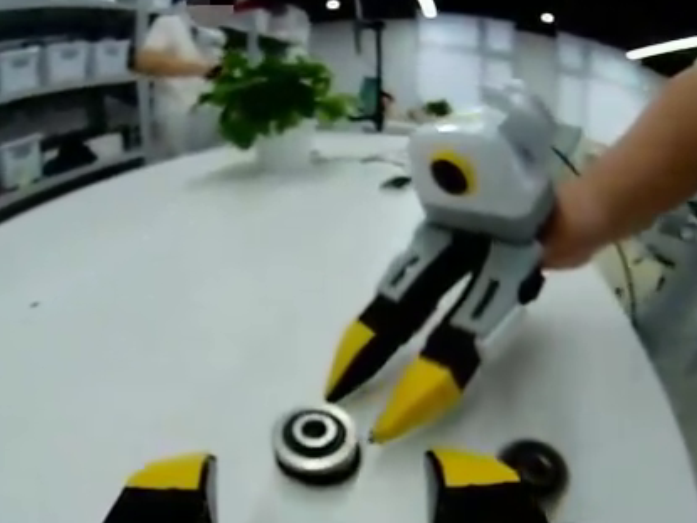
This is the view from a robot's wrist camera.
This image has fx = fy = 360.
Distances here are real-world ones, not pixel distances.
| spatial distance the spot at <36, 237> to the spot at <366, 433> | 644 mm. |
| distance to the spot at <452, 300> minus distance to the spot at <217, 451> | 147 mm. |
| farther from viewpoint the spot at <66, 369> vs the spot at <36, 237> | The spot at <36, 237>. |
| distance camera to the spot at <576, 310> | 295 mm. |
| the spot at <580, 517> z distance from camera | 116 mm. |
